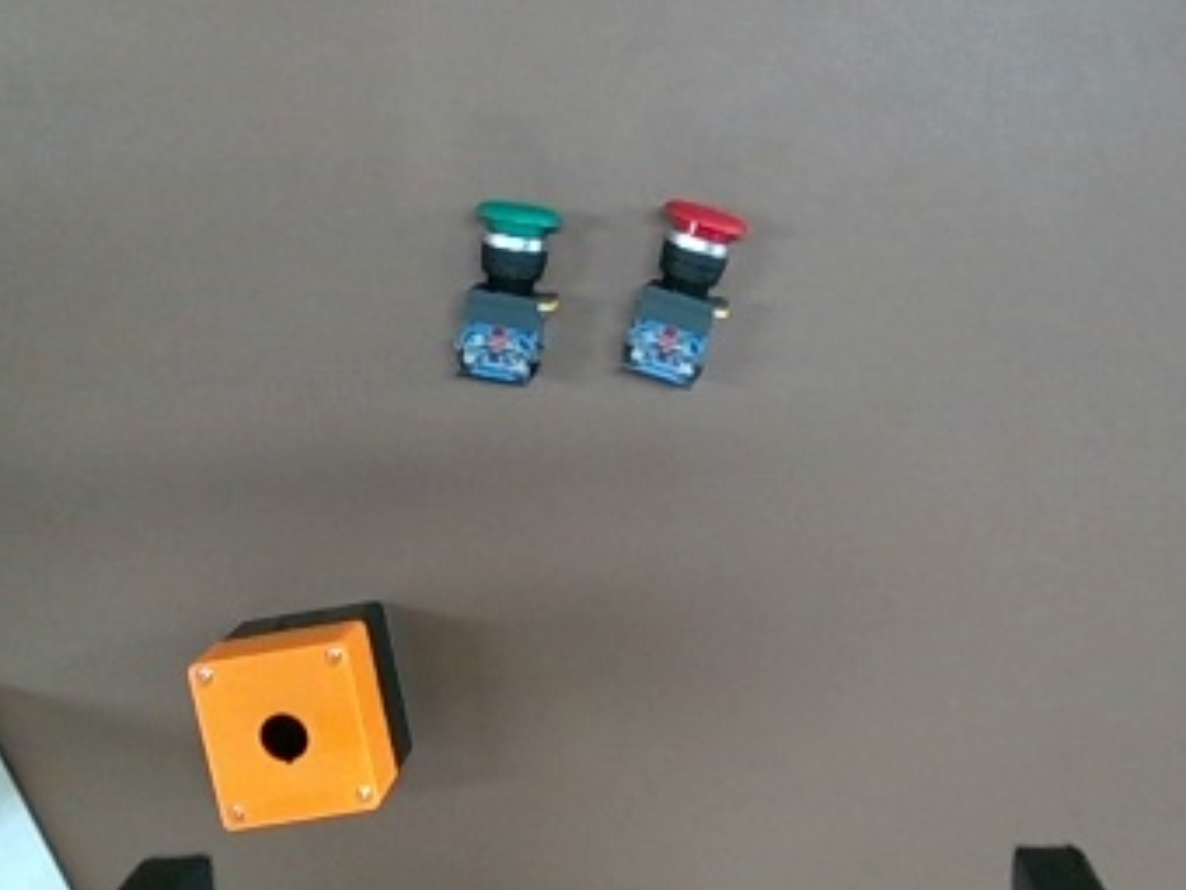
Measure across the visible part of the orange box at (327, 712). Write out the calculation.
Physical size ≈ 8.6 cm
Endpoints: (203, 737), (398, 698)
Apparent size = sqrt((398 - 203)^2 + (737 - 698)^2) = 199 px
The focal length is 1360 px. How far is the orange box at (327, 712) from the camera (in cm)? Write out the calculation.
Distance = focal length * physical size / apparent size = 1360 * 8.6 / 199 = 58.8 cm
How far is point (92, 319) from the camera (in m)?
0.632
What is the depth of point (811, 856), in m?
0.661
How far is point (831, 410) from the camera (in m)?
0.629
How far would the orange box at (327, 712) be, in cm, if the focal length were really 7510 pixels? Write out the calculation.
Distance = focal length * physical size / apparent size = 7510 * 8.6 / 199 = 324.6 cm
